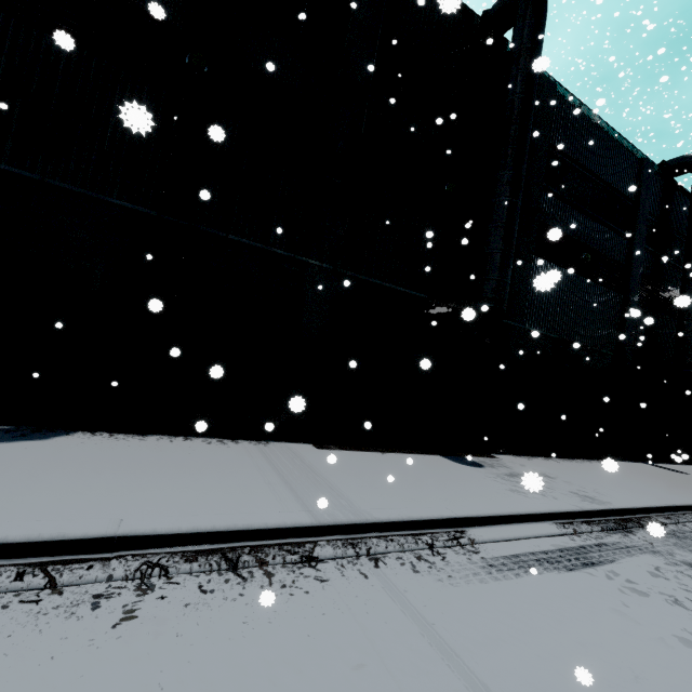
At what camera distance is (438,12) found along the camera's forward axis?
1147 cm

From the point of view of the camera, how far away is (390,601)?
380 cm

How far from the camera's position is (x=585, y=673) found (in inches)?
113

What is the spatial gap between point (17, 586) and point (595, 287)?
19.6 metres

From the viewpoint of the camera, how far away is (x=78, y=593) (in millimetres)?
3184

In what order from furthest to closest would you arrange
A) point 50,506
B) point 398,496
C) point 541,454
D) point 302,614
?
point 541,454
point 398,496
point 50,506
point 302,614

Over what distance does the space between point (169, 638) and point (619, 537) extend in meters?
8.25

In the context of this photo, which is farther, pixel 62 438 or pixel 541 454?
pixel 541 454

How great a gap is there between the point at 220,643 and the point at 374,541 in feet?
8.28

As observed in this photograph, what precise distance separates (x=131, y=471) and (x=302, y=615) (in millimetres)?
3735

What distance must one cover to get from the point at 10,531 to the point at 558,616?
600 cm

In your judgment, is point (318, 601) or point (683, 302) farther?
point (683, 302)

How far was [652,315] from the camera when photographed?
18047 mm

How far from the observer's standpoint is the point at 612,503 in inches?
333

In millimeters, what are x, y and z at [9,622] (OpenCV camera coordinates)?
(-2690, 2207, 2764)

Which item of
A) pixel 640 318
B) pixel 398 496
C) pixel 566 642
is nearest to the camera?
pixel 566 642

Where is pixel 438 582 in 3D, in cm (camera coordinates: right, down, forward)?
(116, 296, 433)

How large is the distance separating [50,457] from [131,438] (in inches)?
69.2

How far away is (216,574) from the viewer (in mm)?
3766

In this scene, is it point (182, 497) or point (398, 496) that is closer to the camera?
point (182, 497)

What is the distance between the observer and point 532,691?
2957 mm

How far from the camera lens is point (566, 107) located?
14555mm

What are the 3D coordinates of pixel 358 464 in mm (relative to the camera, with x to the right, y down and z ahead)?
(295, 2807, 8203)
